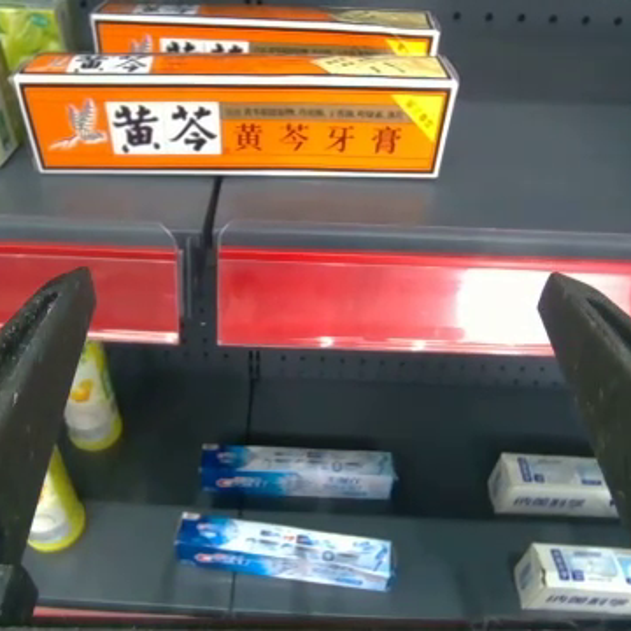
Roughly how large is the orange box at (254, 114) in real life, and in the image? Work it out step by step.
Physical span ~ 18.8 cm
Endpoints: (25, 112), (449, 117)
Apparent span = sqrt((449 - 25)**2 + (117 - 112)**2) = 424 px
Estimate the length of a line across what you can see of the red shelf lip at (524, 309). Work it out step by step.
Physical span ~ 4.2 cm
Endpoints: (523, 354), (527, 258)
Apparent span = sqrt((527 - 523)**2 + (354 - 258)**2) = 96 px
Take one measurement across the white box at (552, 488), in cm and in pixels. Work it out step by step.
Physical span ~ 6.0 cm
Endpoints: (552, 513), (554, 455)
Apparent span = sqrt((554 - 552)**2 + (513 - 455)**2) = 58 px
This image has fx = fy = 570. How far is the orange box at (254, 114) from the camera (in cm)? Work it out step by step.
Distance from the camera = focal length * physical span / apparent span = 570 * 18.8 / 424 = 25.3 cm
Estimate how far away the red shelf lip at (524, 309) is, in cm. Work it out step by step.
Distance from the camera = focal length * physical span / apparent span = 570 * 4.2 / 96 = 24.9 cm
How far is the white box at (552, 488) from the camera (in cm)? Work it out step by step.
Distance from the camera = focal length * physical span / apparent span = 570 * 6.0 / 58 = 59.0 cm
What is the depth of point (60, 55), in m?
0.264
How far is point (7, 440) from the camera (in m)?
0.087
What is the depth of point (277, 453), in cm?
61.9
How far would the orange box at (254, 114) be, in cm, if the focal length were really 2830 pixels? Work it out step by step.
Distance from the camera = focal length * physical span / apparent span = 2830 * 18.8 / 424 = 125.5 cm
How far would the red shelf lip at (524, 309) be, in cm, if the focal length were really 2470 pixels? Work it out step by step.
Distance from the camera = focal length * physical span / apparent span = 2470 * 4.2 / 96 = 108.1 cm
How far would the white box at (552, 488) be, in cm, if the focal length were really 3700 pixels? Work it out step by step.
Distance from the camera = focal length * physical span / apparent span = 3700 * 6.0 / 58 = 382.8 cm
